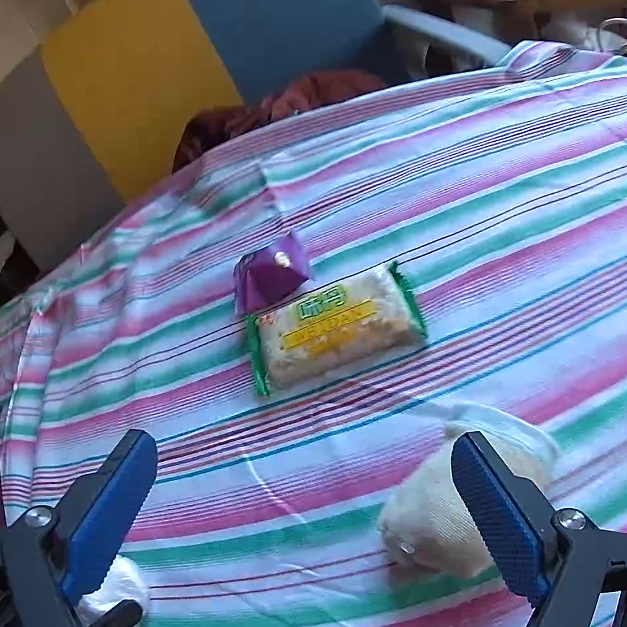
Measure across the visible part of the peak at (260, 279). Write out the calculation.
True span: about 5.7 cm
Edges: (234, 294), (305, 256)
Apparent span = sqrt((305 - 234)^2 + (294 - 256)^2) = 81 px
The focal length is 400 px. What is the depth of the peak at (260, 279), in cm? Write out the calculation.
Depth = focal length * true span / apparent span = 400 * 5.7 / 81 = 28.1 cm
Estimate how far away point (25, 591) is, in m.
0.047
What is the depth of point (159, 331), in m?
0.321
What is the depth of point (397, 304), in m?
0.231
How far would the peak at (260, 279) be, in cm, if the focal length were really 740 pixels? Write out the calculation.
Depth = focal length * true span / apparent span = 740 * 5.7 / 81 = 52.1 cm
